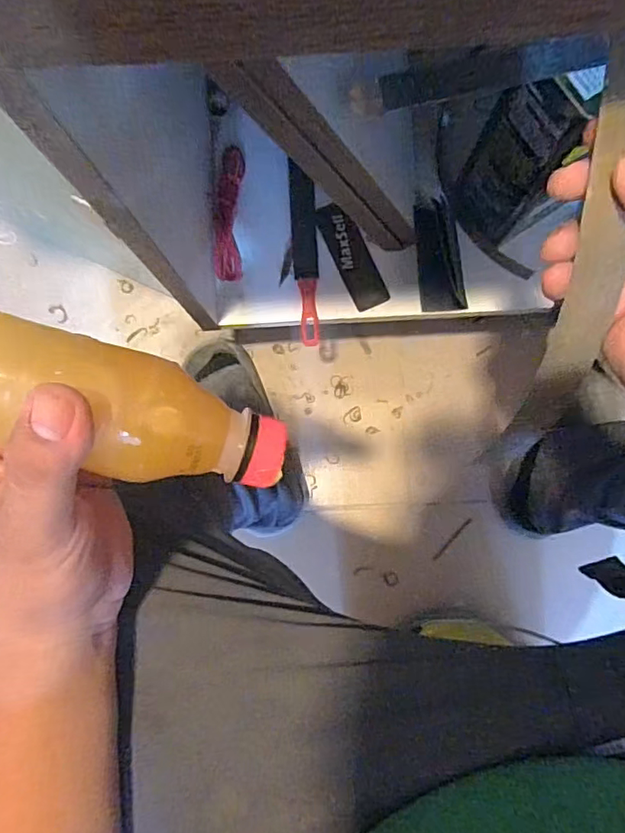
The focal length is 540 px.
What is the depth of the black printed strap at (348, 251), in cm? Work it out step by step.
Endpoints: (327, 205), (375, 307)
Physical size ≈ 13.4 cm
Size in pixels = √((375 − 327)² + (307 − 205)²) = 113 px
Depth = focal length × physical size / size in pixels = 540 × 13.4 / 113 = 64.0 cm
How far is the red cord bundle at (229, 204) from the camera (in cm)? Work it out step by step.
Endpoints: (230, 143), (226, 282)
Physical size ≈ 16.2 cm
Size in pixels = √((230 − 226)² + (282 − 143)²) = 139 px
Depth = focal length × physical size / size in pixels = 540 × 16.2 / 139 = 62.9 cm
